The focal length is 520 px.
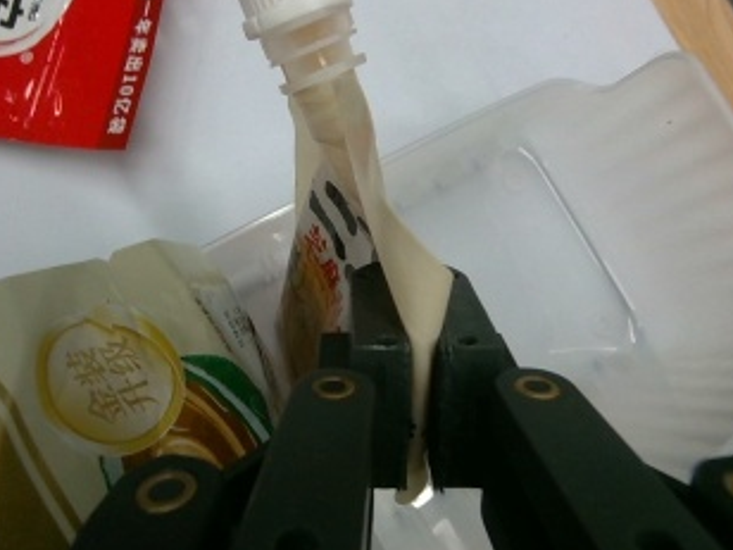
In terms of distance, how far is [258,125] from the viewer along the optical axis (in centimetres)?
24.5

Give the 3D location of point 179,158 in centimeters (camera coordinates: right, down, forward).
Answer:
(-8.5, -5.3, 23.3)

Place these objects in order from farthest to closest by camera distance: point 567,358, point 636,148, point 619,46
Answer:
point 619,46, point 567,358, point 636,148

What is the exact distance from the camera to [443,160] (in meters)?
0.258

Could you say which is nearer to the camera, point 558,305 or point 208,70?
point 208,70

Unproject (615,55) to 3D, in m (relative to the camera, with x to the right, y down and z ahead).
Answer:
(0.147, -0.129, 0.304)

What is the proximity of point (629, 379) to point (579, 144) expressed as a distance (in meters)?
0.119

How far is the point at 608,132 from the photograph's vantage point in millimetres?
237

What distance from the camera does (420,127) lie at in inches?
10.45

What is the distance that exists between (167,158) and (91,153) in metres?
0.032

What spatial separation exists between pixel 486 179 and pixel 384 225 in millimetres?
193

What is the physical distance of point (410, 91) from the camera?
0.268m

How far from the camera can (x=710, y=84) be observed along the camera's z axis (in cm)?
19.8

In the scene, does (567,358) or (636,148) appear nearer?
(636,148)

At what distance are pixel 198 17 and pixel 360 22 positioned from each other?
0.082m

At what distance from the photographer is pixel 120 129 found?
20.9 cm

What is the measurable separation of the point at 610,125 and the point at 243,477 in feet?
0.760

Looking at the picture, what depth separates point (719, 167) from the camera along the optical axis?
0.683 ft

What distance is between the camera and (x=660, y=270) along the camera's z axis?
252mm

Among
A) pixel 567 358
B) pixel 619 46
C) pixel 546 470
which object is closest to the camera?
pixel 546 470

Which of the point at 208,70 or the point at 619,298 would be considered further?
the point at 619,298

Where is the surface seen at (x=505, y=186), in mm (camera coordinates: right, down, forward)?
(73, -46, 271)

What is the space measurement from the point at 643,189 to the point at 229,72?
7.97 inches
